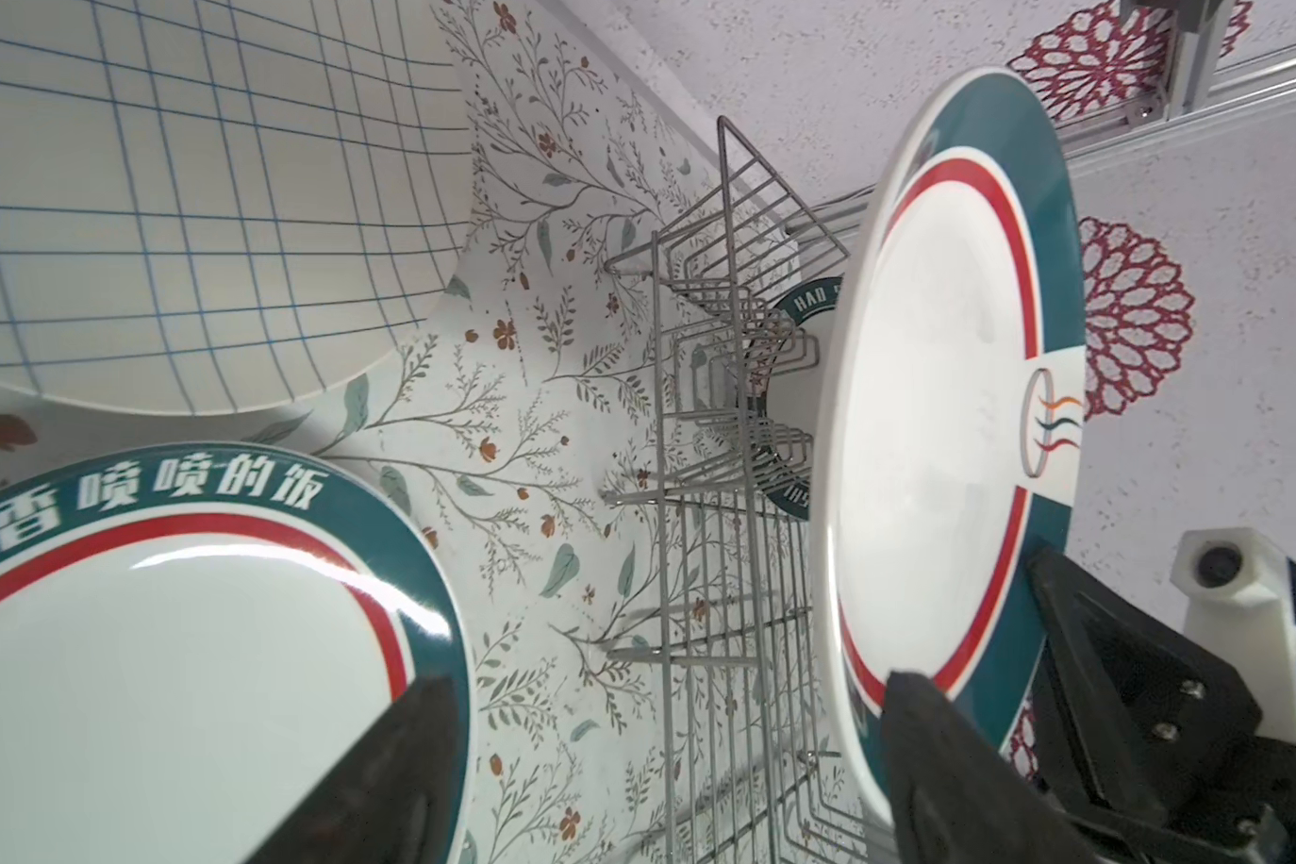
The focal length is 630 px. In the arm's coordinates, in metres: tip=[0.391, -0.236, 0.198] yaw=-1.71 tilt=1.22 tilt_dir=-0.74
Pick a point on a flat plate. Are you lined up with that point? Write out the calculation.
Flat plate: at (112, 718)
Spot straight below the gripper: (149, 678)
Gap right in the picture ~ -0.006 m
Gap up in the picture ~ -0.009 m
Picture right, in the arm's axes = (cos(yaw), sin(yaw)) = (cos(-1.71), sin(-1.71)) = (-0.139, -0.990)
Picture up, in the arm's axes = (-sin(yaw), cos(yaw)) = (0.990, -0.139)
Move = gap right * picture right + gap up * picture up = -0.006 * (-0.139, -0.990) + (-0.009) * (0.990, -0.139) = (-0.008, 0.007) m
New position = tip + move = (0.391, -0.236) + (-0.008, 0.007) = (0.383, -0.229) m
Length of the move = sqrt((-0.008)**2 + 0.007**2) = 0.011 m
Lined up (within 0.02 m)? 0.011 < 0.02, so yes
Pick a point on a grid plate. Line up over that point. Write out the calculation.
Grid plate: at (112, 79)
Spot straight below the gripper: (149, 678)
Gap right in the picture ~ -0.061 m
Gap up in the picture ~ 0.168 m
Picture right, in the arm's axes = (cos(yaw), sin(yaw)) = (cos(-1.71), sin(-1.71)) = (-0.139, -0.990)
Picture up, in the arm's axes = (-sin(yaw), cos(yaw)) = (0.990, -0.139)
Move = gap right * picture right + gap up * picture up = -0.061 * (-0.139, -0.990) + 0.168 * (0.990, -0.139) = (0.175, 0.037) m
New position = tip + move = (0.391, -0.236) + (0.175, 0.037) = (0.566, -0.199) m
Length of the move = sqrt(0.175**2 + 0.037**2) = 0.179 m
Lined up before moving (within 0.02 m)? 0.179 >= 0.02, so no
